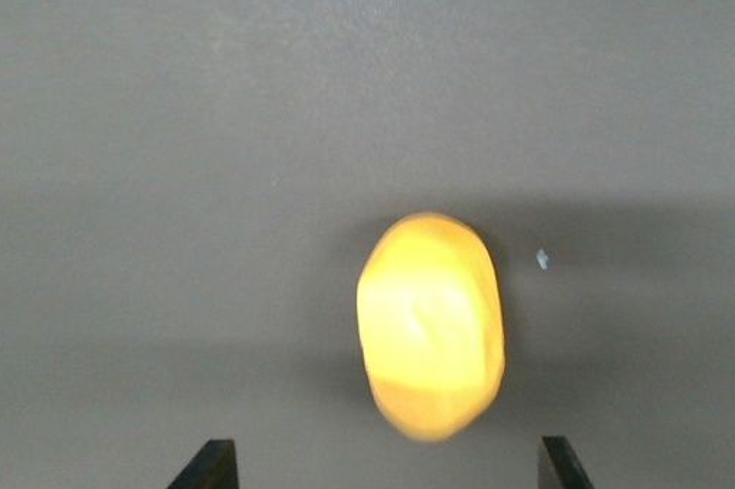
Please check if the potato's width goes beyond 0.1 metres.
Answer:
no
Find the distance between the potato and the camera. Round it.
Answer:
0.21 metres
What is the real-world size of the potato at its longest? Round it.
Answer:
0.10 metres
